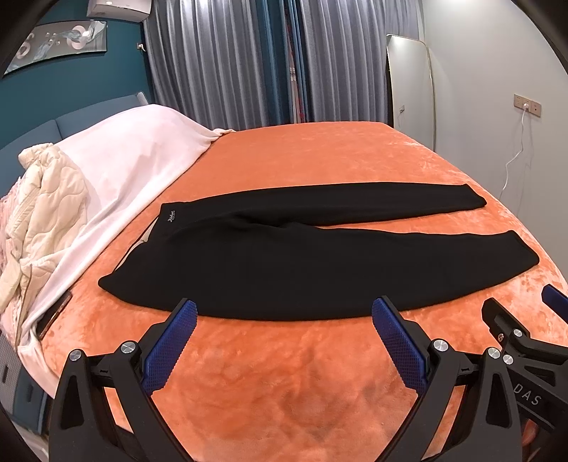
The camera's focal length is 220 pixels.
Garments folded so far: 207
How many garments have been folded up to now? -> 207 garments
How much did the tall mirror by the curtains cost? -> The photo can't show what the mirror cost, so I can't tell.
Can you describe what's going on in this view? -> A pair of black pants is spread out on a bed with an orange cover, with pale blankets bunched up on the left. Two dark gripper arms with blue pads reach in from the bottom. Behind the bed are long grey and blue curtains, a tall mirror and a teal wall.
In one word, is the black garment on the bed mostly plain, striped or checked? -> Plain
Check if the point at (294, 70) is closer to camera than the white blanket at (116, 171). -> no
How far away from the viewer does the orange bed cover at (284, 373) sit? -> 197 mm
